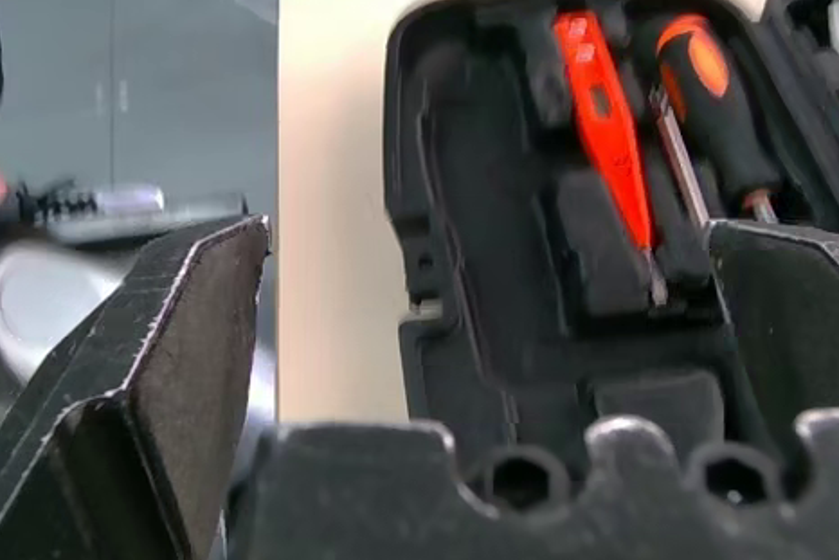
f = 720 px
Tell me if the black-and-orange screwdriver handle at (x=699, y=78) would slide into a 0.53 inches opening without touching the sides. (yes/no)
No.

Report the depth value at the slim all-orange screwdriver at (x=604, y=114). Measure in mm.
Roughly 250 millimeters.

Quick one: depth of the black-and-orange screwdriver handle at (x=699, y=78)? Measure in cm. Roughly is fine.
Roughly 26 centimeters.

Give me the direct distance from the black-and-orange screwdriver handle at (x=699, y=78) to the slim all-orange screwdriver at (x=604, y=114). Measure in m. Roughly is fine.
Roughly 0.04 meters.

